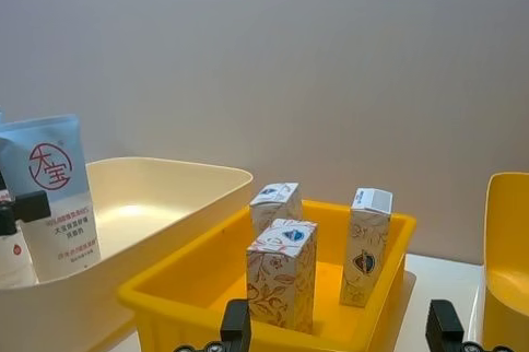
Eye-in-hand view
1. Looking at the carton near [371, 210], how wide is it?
It's about 0.033 m across.
